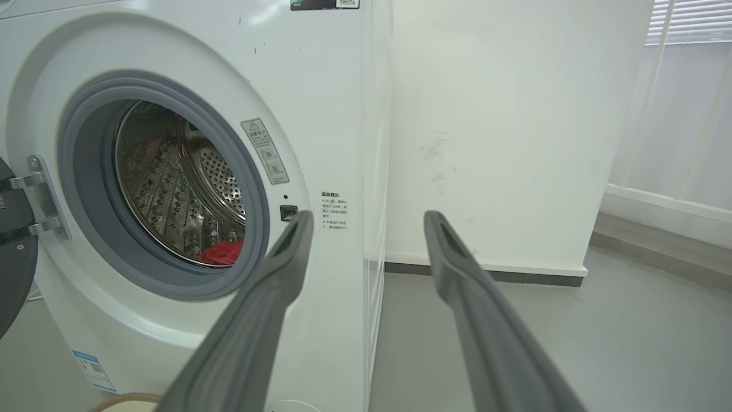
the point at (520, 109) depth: 820 millimetres
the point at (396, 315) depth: 863 millimetres
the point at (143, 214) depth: 549 millimetres
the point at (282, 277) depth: 82 millimetres
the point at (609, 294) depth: 926 millimetres
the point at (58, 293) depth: 481 millimetres
